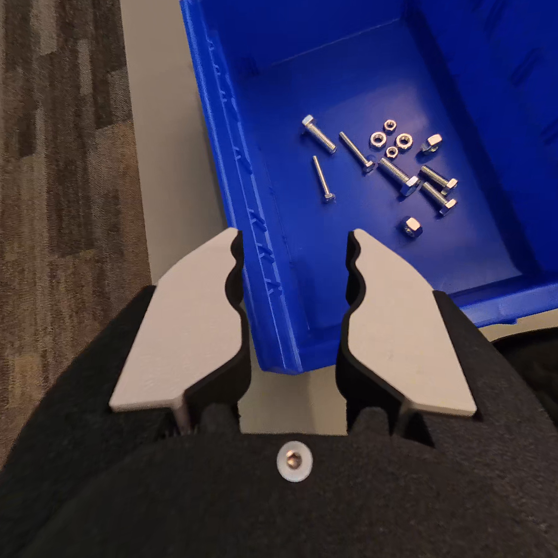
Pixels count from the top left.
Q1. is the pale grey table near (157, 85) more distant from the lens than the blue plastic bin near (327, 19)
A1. Yes

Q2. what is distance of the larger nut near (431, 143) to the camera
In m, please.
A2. Approx. 0.224 m

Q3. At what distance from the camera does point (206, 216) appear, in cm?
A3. Approx. 28.3 cm

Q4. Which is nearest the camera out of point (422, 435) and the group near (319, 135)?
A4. Point (422, 435)

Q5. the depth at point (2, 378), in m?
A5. Approx. 1.214 m

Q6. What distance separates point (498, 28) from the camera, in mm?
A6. Approx. 180 mm

